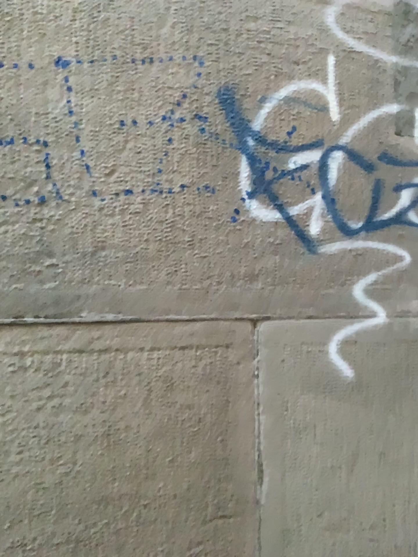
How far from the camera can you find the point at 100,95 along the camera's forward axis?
3.50ft

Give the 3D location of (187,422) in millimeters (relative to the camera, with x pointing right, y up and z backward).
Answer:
(-49, -355, -1089)

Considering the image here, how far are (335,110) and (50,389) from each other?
99 centimetres

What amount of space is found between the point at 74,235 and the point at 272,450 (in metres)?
0.71

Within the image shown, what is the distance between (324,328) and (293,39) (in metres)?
0.76

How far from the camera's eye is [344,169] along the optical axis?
122 centimetres

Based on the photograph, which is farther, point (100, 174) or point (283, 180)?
point (283, 180)

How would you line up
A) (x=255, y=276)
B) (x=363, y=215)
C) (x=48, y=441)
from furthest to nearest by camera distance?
(x=363, y=215), (x=255, y=276), (x=48, y=441)

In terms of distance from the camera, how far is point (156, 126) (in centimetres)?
110

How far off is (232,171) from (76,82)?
0.42 metres

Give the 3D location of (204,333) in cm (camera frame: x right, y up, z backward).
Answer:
(-1, -15, -111)

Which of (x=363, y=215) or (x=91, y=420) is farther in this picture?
(x=363, y=215)

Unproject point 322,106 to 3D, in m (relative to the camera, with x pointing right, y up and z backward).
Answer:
(0.30, 0.44, -1.21)

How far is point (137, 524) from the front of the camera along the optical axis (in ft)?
3.45

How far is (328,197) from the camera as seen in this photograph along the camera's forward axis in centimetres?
121

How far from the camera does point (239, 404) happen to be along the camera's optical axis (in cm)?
112

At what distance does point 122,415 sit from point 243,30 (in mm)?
991

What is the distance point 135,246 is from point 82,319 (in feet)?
0.68

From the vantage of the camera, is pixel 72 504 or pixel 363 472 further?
pixel 363 472

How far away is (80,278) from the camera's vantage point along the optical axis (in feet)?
3.43

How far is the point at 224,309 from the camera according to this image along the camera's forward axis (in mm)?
1128

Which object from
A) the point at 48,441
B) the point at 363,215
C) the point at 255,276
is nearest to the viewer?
the point at 48,441

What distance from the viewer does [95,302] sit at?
41.3 inches
